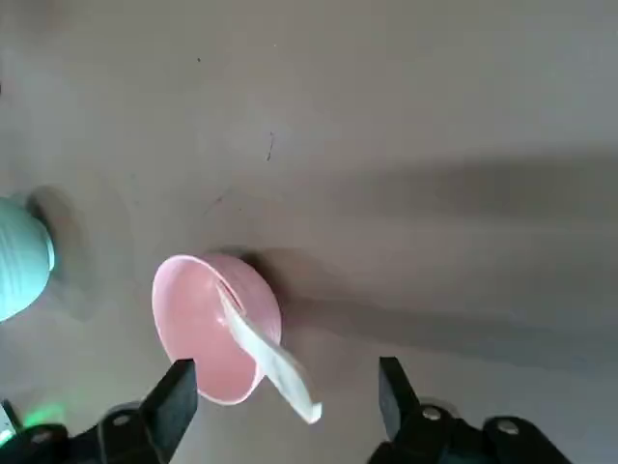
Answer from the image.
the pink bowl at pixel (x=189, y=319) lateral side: left
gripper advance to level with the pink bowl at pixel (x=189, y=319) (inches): 7
